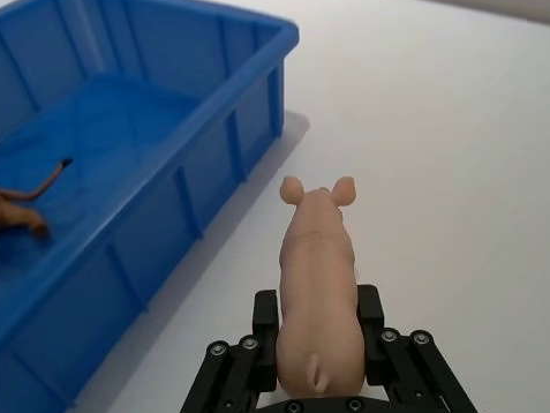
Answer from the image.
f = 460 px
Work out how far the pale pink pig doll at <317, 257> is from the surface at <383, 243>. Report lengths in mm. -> 91 mm
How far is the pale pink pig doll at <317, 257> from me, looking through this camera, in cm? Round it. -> 16 cm
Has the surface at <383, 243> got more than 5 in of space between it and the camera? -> yes
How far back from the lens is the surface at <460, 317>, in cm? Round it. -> 21 cm
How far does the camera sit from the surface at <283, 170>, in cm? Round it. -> 29 cm
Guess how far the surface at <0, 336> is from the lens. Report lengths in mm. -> 139 mm
